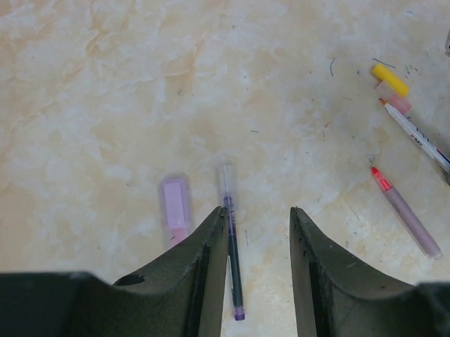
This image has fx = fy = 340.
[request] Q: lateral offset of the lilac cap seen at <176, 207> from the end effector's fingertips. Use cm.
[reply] 7.3 centimetres to the left
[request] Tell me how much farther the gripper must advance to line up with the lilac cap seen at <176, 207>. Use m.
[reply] approximately 0.089 metres
